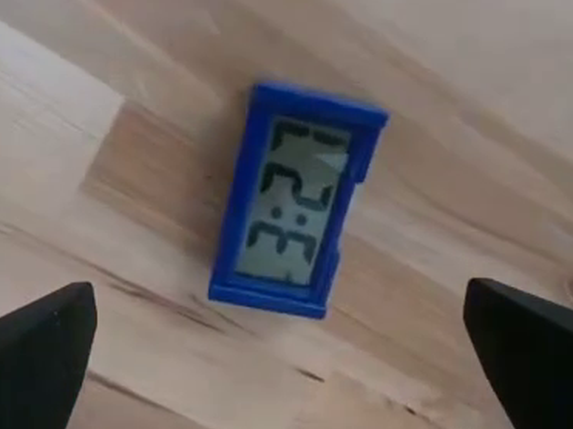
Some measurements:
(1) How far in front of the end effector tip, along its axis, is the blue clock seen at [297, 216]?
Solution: Approximately 4.2 cm.
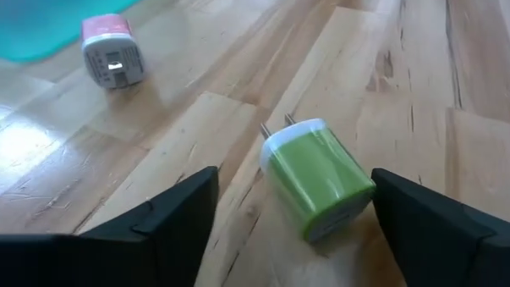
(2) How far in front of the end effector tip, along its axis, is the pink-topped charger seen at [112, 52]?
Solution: Approximately 5.9 cm.
